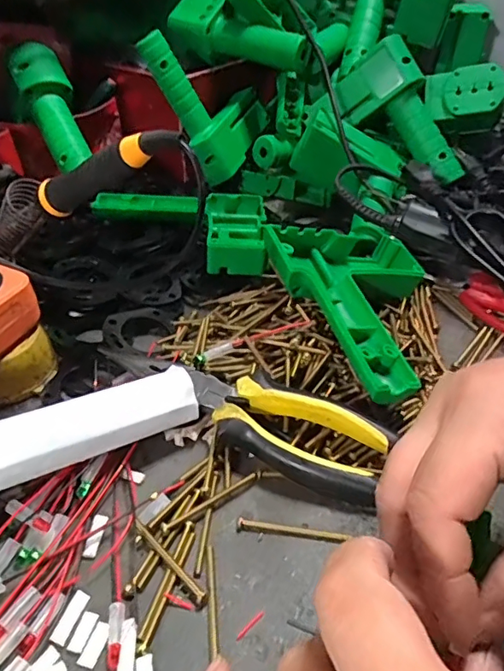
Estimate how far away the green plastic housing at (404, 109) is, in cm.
50.7
